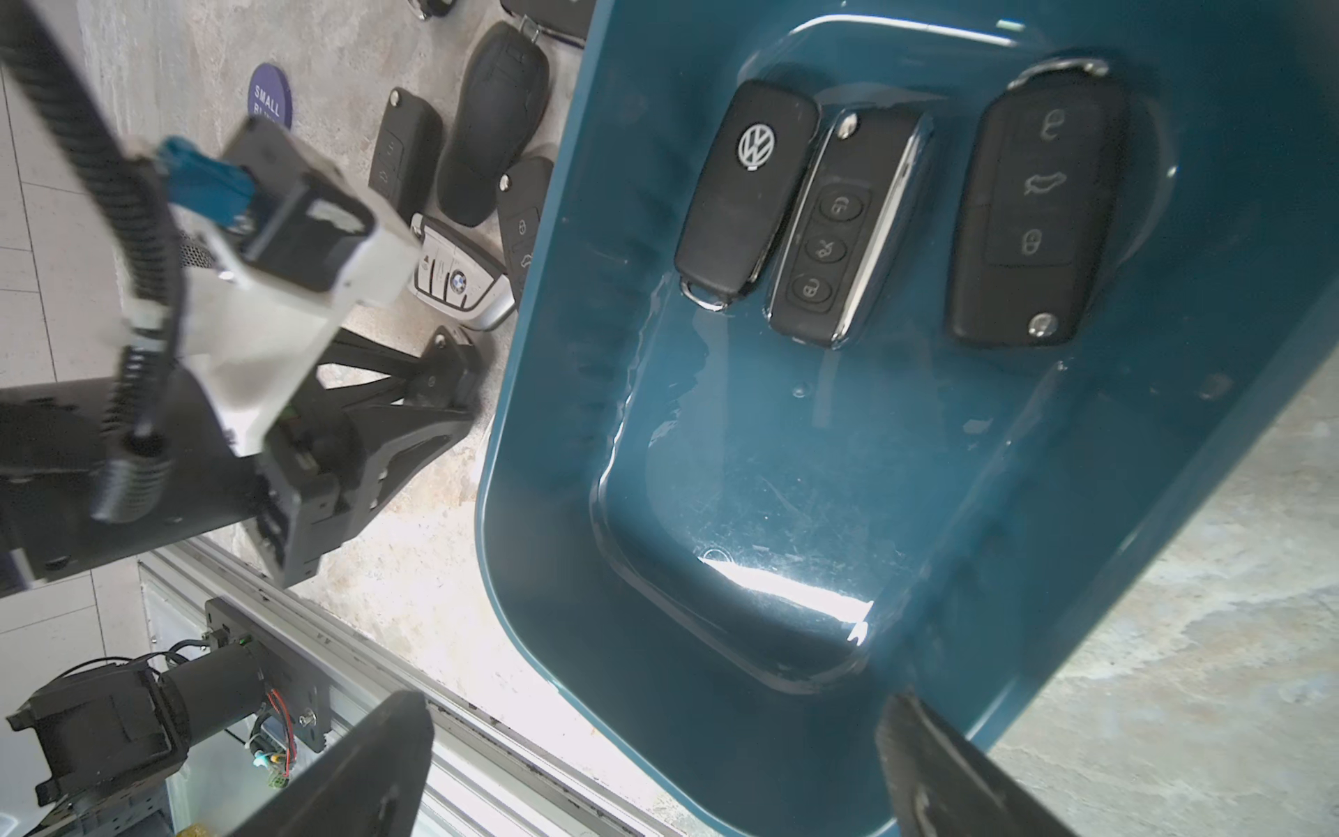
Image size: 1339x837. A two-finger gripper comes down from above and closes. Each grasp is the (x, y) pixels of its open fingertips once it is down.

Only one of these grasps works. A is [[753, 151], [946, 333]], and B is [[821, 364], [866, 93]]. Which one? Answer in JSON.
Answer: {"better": "B", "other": "finger_hits_object"}

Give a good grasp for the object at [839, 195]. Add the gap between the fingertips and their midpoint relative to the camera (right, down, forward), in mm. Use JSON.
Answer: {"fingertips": [[744, 347], [850, 75]], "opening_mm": 87, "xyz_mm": [51, -72, 166]}

